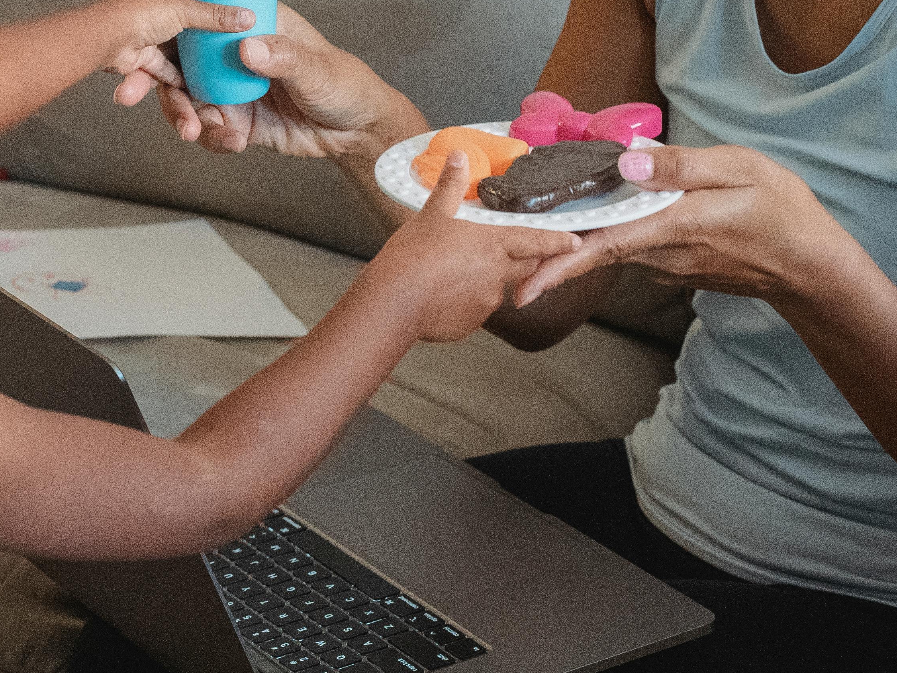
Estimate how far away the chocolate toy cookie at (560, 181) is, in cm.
99.8
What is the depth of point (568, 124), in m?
1.09
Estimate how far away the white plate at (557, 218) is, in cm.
97.6
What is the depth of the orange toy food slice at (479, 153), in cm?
108.2
